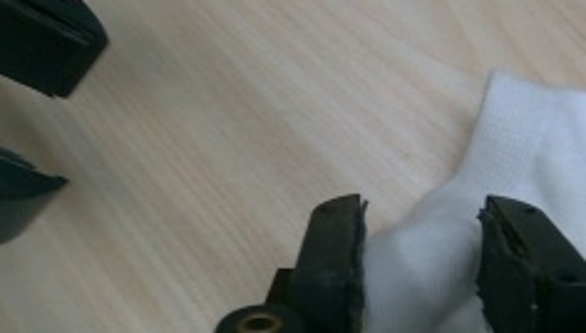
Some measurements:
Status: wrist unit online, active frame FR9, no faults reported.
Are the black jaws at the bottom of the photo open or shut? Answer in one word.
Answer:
Open
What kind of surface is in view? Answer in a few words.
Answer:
Light wood-grain surface
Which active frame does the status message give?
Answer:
The active frame is FR9.
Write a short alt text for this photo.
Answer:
Black gripper jaws are placed around a white sock on a pale wood-grain surface.
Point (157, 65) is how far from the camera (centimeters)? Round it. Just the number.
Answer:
16
